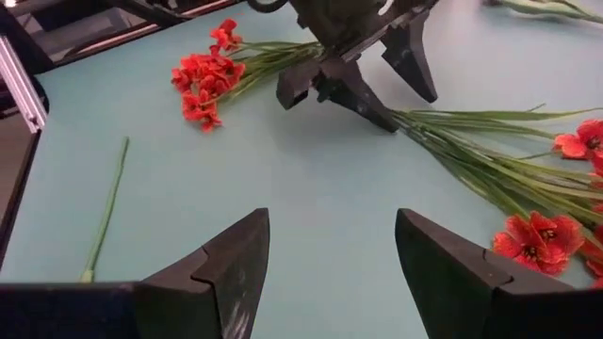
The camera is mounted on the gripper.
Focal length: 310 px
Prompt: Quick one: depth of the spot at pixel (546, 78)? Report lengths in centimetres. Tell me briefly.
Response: Approximately 29.8 cm.

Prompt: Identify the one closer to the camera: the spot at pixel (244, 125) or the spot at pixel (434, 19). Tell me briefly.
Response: It looks like the spot at pixel (244, 125) is nearer.

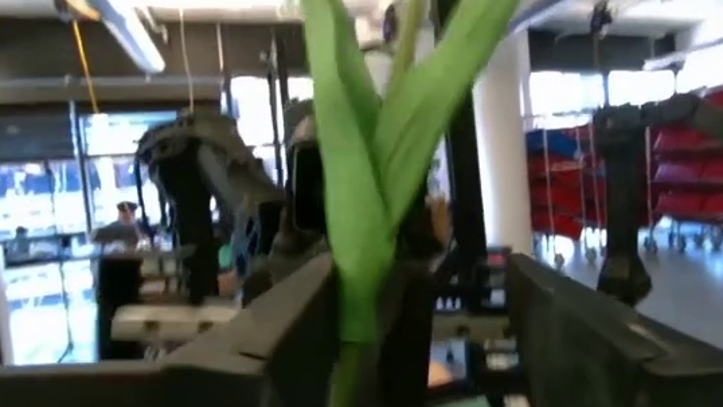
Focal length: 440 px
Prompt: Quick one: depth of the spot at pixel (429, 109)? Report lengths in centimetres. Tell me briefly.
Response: Approximately 9.8 cm.

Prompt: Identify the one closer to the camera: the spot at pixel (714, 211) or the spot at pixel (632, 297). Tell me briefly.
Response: It looks like the spot at pixel (632, 297) is nearer.

